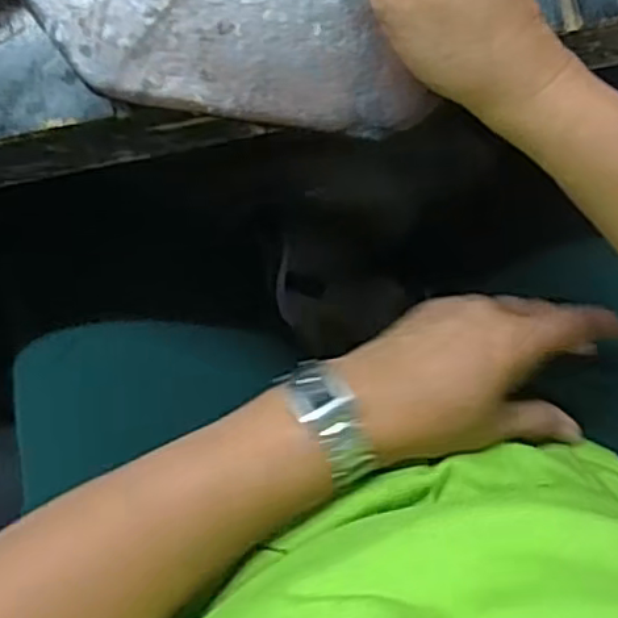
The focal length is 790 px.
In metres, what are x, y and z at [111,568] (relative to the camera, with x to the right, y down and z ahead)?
(-0.072, 0.096, 0.330)

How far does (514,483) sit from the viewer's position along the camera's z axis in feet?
1.22

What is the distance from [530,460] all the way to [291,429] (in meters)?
0.12

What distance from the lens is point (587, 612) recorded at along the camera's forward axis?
240 millimetres

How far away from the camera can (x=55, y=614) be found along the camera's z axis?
31.8 cm

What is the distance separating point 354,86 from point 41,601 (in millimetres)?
237

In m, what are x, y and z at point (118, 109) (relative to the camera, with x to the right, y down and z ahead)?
(-0.089, -0.098, 0.391)

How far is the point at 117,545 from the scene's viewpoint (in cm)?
33.2

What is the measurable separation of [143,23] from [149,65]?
2.0 cm

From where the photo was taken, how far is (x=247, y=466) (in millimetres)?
348

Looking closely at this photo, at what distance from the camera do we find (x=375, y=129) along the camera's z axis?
0.35 metres

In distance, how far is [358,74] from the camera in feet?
1.15

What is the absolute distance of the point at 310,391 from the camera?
0.36 m

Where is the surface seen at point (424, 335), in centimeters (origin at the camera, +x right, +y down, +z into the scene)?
(5.8, 1.2, 38.2)

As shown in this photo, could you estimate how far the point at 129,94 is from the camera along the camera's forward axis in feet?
1.20
